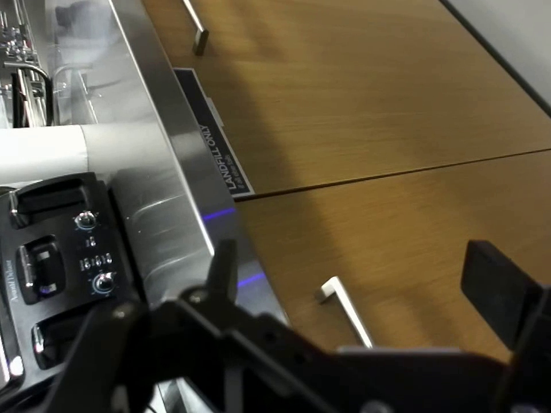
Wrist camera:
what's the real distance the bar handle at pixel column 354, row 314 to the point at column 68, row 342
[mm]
335 mm
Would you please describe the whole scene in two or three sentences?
The view is tilted and shows wooden cabinet fronts with metal handles beside a shiny metal counter edge. On the left there is a black case with latches and a white object, with some metallic items further up. Dark parts of what appears to be the gripper reach into the bottom and right of the view.
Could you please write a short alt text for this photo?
A tilted view of wooden cabinet fronts next to a metal counter with a black case on it.
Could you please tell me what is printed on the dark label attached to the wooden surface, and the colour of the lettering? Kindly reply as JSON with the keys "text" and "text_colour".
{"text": "LANDFILL ONLY", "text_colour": "white"}
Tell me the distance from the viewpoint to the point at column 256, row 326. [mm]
95 mm
